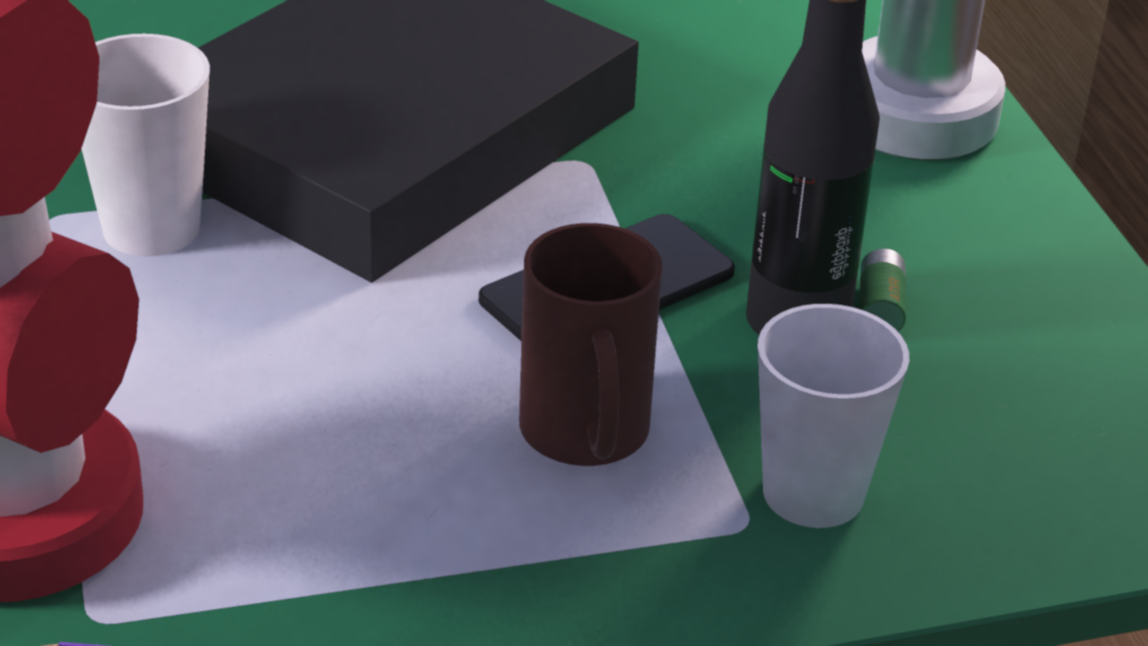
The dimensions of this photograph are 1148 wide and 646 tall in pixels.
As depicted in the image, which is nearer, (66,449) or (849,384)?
(66,449)

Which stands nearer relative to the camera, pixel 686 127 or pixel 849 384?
pixel 849 384

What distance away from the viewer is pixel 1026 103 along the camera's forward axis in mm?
3213

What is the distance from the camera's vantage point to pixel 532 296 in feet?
3.724

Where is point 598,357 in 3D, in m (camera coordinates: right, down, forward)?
(0.012, 0.017, 1.113)

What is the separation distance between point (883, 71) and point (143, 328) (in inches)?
19.45

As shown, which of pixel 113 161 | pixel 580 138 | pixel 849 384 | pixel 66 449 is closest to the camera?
pixel 66 449

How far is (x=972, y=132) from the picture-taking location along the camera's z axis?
4.646ft

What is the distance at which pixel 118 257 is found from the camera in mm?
1310

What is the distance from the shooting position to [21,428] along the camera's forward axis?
1.017 metres

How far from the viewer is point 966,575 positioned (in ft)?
3.700

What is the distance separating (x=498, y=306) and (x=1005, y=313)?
293 millimetres

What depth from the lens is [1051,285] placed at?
1324 mm

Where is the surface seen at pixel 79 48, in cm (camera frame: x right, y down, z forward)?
(-21.2, -11.8, 96.4)

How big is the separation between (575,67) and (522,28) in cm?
5.7

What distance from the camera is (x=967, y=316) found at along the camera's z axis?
4.256 ft

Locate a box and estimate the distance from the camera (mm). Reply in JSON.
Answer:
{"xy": [400, 115], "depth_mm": 1348}

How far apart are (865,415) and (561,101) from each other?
37.0 centimetres
